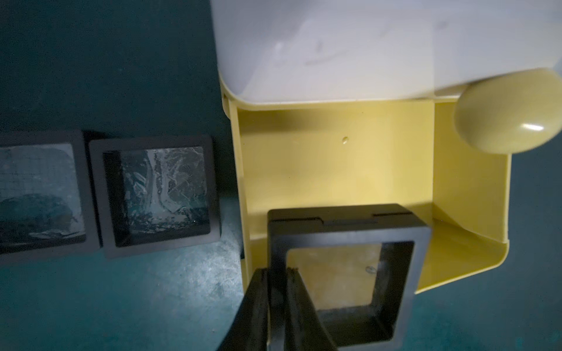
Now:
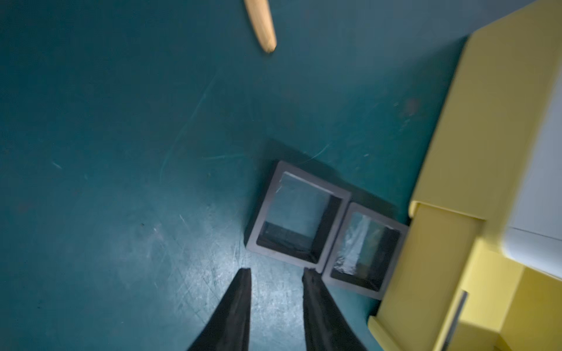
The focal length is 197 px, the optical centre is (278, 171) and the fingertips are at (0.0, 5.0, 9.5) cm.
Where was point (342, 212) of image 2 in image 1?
[83, 160]
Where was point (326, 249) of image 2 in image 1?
[92, 218]
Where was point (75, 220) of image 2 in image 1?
out of view
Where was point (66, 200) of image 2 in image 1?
out of view
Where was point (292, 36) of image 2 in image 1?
out of view
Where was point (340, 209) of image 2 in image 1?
[78, 157]
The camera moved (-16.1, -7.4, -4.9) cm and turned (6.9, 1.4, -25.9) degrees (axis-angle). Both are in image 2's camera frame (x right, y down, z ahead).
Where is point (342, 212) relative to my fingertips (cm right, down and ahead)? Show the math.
In image 1: (83, 160)
Lens distortion: small
With the camera's turn undone = (83, 160) rotated by (-6.9, -1.4, 25.9) degrees = (98, 98)
Parallax in x = 98 − 342 = -244 px
Pixels from centre = 98 − 278 = -180 px
Depth = (focal length × move right − pixels from centre × move ahead) ÷ parallax = (197 × (-16.1) − (-180) × (-4.9)) ÷ (-244) = (-3171.7 − 882) ÷ (-244) = -4053.7 ÷ (-244) = 16.6 cm
Right of the camera ≈ 5.3 cm
Down from the camera ≈ 3.2 cm
From the fingertips = (right, down, depth) − fingertips = (5.3, 3.2, 16.6) − (0.0, 5.0, 9.5) = (5.3, -1.8, 7.1) cm
Between the fingers? no
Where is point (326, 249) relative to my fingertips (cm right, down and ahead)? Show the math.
In image 1: (92, 218)
Lens distortion: small
With the camera's turn undone = (92, 218) rotated by (-6.9, -1.4, 25.9) degrees = (74, 153)
Parallax in x = 74 − 326 = -252 px
Pixels from centre = 74 − 278 = -204 px
Depth = (focal length × move right − pixels from centre × move ahead) ÷ parallax = (197 × (-16.1) − (-204) × (-4.9)) ÷ (-252) = (-3171.7 − 999.6) ÷ (-252) = -4171.3 ÷ (-252) = 16.6 cm
Right of the camera ≈ 4.0 cm
Down from the camera ≈ 6.2 cm
From the fingertips = (right, down, depth) − fingertips = (4.0, 6.2, 16.6) − (0.0, 5.0, 9.5) = (4.0, 1.2, 7.1) cm
Between the fingers? no
